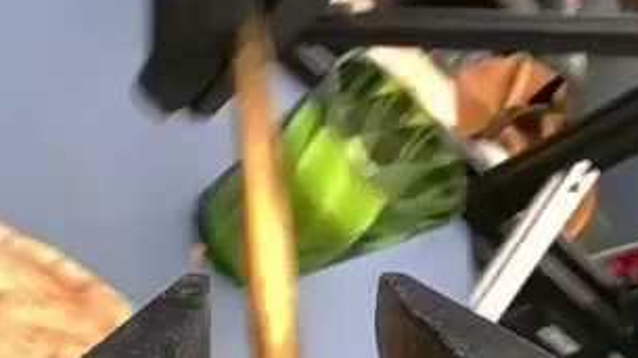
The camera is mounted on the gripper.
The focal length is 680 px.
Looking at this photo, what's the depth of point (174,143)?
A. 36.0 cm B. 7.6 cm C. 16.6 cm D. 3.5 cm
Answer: A
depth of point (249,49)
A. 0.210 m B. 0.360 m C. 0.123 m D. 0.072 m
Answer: C
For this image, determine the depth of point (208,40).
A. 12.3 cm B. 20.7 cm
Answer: A
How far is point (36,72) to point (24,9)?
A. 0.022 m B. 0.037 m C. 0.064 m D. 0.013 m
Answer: B
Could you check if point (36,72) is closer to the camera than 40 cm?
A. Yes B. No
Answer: A
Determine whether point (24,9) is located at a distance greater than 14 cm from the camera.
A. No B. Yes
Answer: B
